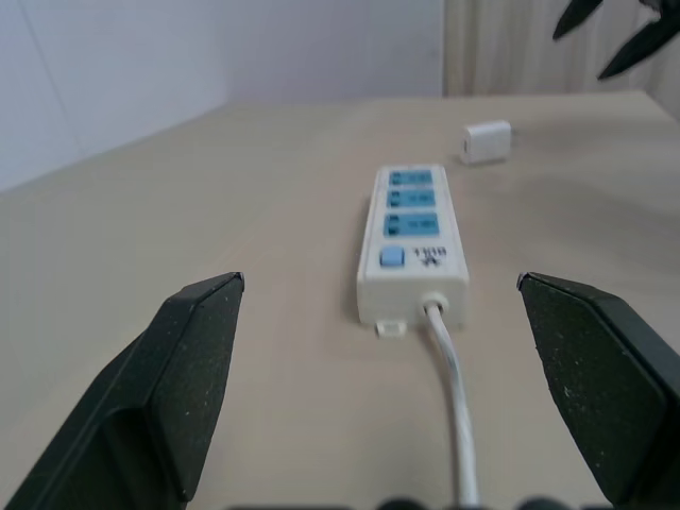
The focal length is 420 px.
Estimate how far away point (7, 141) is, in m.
0.52
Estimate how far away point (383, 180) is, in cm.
31.5
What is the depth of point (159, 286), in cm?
28.8
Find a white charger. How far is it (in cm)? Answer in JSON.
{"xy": [487, 140], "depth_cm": 41.4}
